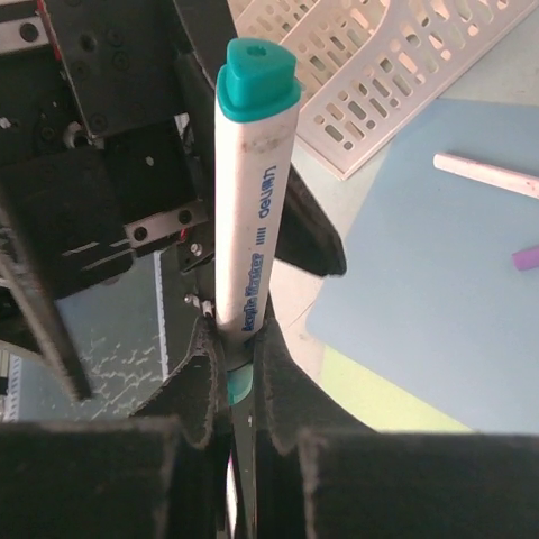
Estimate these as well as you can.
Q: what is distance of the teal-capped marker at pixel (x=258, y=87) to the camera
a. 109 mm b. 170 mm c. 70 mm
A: c.
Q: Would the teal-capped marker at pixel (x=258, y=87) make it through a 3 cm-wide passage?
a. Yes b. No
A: a.
